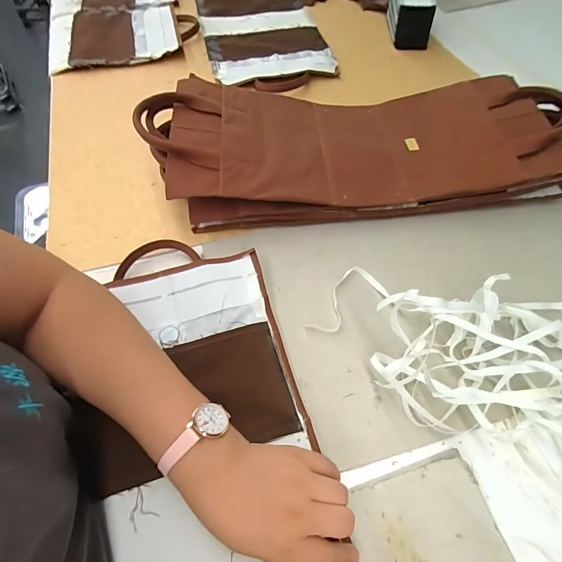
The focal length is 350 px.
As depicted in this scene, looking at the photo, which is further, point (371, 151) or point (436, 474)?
point (371, 151)

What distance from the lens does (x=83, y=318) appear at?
276 millimetres

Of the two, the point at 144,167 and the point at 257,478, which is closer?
the point at 257,478

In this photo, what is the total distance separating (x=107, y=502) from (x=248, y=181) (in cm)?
36.3

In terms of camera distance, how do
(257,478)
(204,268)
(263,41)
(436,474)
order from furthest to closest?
(263,41) → (204,268) → (436,474) → (257,478)

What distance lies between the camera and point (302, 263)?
445 millimetres

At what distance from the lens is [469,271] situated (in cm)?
45.5

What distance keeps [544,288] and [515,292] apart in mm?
41

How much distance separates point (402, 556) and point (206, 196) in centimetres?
41.2

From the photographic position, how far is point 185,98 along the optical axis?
50.1cm

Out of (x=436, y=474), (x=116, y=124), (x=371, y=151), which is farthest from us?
(x=116, y=124)

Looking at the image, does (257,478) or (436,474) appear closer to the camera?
(257,478)

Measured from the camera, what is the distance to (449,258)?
0.459 meters

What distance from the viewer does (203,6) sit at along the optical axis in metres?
0.892

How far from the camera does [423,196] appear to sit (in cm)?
46.4

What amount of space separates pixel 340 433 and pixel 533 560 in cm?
18.6

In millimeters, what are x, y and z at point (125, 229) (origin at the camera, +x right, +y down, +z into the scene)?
(-210, -69, 487)

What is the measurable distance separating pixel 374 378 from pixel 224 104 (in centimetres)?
42.7

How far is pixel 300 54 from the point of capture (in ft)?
2.371

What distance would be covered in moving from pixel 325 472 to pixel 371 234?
0.310 meters

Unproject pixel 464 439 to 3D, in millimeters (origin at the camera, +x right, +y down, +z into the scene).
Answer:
(181, 155, 326)

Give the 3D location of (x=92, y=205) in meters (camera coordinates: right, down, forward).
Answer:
(-0.267, -0.106, 0.514)

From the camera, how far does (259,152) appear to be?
0.465 m
